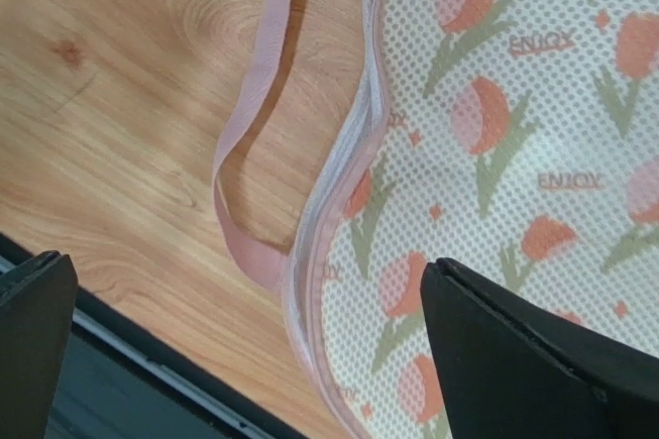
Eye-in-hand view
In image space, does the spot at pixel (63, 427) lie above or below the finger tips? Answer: below
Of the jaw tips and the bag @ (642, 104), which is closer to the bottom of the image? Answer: the jaw tips
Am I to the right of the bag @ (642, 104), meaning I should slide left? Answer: nope
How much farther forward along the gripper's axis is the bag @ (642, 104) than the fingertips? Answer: 0.092 meters
